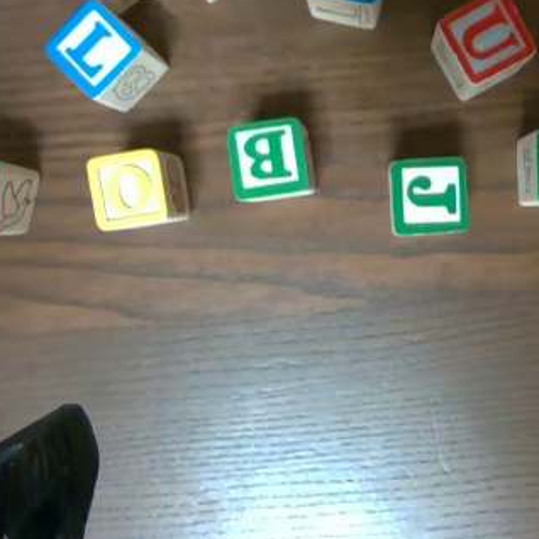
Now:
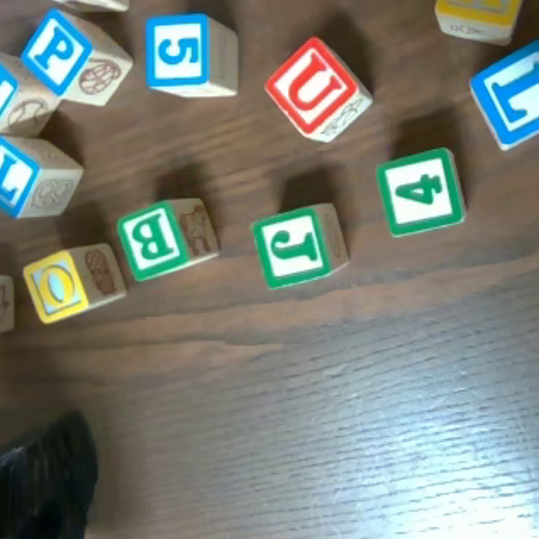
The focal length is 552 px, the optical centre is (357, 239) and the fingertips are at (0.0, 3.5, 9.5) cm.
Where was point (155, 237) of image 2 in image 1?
[273, 155]
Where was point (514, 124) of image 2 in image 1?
out of view
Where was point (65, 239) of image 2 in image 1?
[129, 141]
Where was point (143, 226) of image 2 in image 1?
[260, 140]
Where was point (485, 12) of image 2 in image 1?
out of view
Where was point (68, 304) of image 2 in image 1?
[139, 212]
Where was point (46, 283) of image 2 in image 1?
[115, 184]
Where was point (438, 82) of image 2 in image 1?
out of view
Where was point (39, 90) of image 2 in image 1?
out of view
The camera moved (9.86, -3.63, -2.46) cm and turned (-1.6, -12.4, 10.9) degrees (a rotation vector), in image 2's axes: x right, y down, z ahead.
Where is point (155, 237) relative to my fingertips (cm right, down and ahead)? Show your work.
Match in image 1: (273, 155)
Lens distortion: small
With the camera's turn undone = (273, 155) rotated by (1.6, 12.4, -10.9) degrees = (377, 146)
Disparity in x = 377 - 155 = 222 px
Pixels from centre = 377 - 357 = 20 px
Depth = (focal length × move right - pixels from centre × move ahead) / disparity = (552 × 9.86 - 20 × (-2.46)) / 222 = (5442.72 - (-49.2)) / 222 = 5491.92 / 222 = 24.7 cm
Right of the camera = (x - centre x) × depth / focal length = (155 - 357) × 24.7 / 552 = -9.0 cm
Down from the camera = (y - centre y) × depth / focal length = (237 - 239) × 24.7 / 552 = -0.1 cm
Offset = (right, down, depth) - fingertips = (-9.0, -0.1, 24.7) - (0.0, 3.5, 9.5) = (-9.0, -3.6, 15.2) cm
Is that point where the fingertips would close? no
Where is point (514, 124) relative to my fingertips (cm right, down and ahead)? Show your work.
Match in image 1: out of view, so can't triangulate
Depth by eye ≈ 20.8 cm
Right of the camera = (x - centre x) × depth / focal length = (514 - 357) × 20.8 / 552 = 5.9 cm
Down from the camera = (y - centre y) × depth / focal length = (124 - 239) × 20.8 / 552 = -4.3 cm
Offset = (right, down, depth) - fingertips = (5.9, -4.3, 20.8) - (0.0, 3.5, 9.5) = (5.9, -7.8, 11.3) cm
Is that point where the fingertips would close? no
